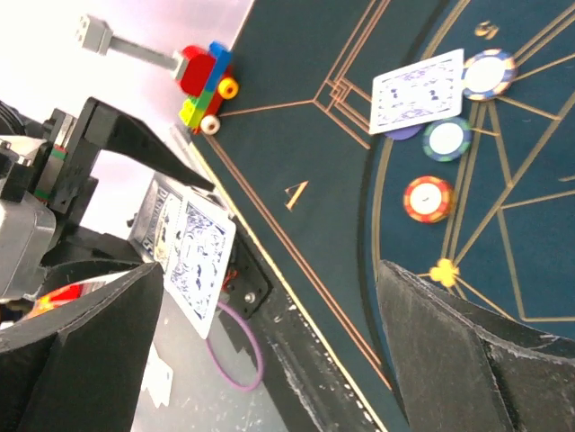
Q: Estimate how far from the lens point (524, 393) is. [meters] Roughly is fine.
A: approximately 0.06 meters
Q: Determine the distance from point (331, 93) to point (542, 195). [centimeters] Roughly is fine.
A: approximately 25 centimeters
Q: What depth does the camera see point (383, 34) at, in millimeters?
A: approximately 416 millimeters
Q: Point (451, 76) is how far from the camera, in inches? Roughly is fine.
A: approximately 14 inches
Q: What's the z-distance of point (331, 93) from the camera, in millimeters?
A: approximately 460 millimeters
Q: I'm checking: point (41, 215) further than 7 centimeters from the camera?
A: yes
